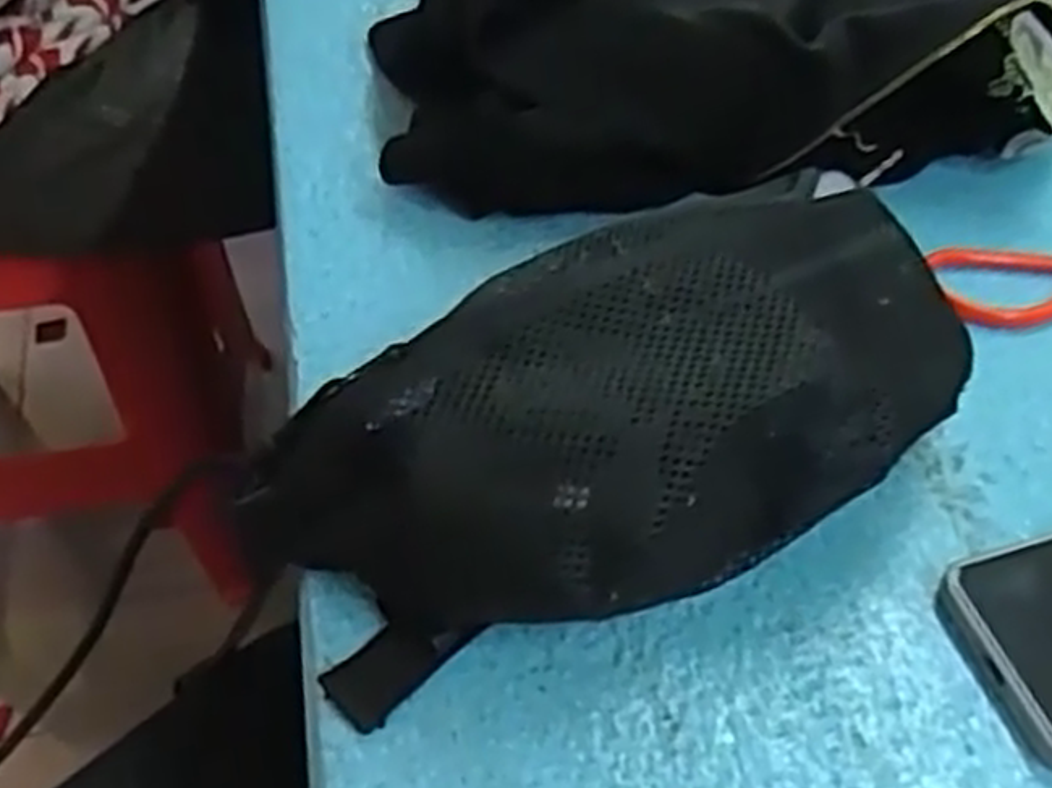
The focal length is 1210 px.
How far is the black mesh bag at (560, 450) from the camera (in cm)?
41.0
